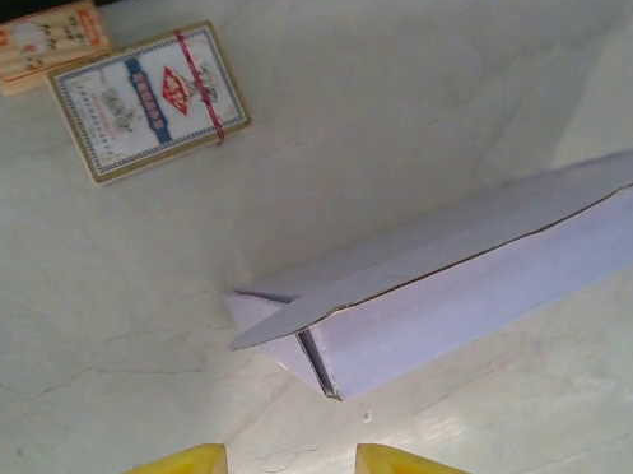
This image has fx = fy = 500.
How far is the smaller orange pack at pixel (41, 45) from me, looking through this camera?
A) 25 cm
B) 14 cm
A
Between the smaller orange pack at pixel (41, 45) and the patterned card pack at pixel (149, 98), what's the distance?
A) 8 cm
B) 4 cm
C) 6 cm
C
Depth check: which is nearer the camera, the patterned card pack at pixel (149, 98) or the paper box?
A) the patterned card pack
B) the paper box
B
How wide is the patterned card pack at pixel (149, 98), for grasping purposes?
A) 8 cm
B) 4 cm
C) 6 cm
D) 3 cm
C
